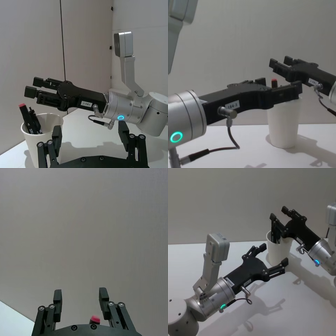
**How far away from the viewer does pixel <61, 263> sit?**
36.4 cm

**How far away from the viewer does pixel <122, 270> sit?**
27.5 cm

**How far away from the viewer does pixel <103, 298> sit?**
14.8 cm

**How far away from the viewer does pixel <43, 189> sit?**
37.2 cm

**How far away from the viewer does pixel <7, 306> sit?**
51.2 cm

